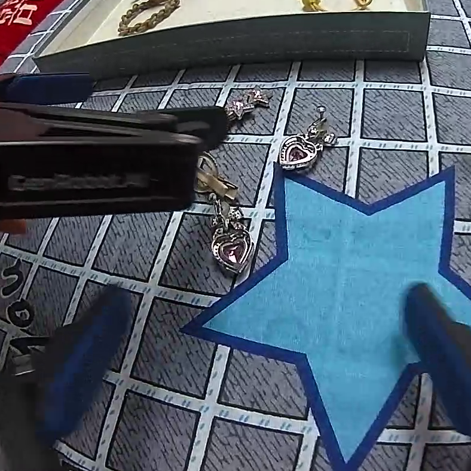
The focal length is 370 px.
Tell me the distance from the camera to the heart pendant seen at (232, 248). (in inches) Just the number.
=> 6.0
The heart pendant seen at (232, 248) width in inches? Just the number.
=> 0.7
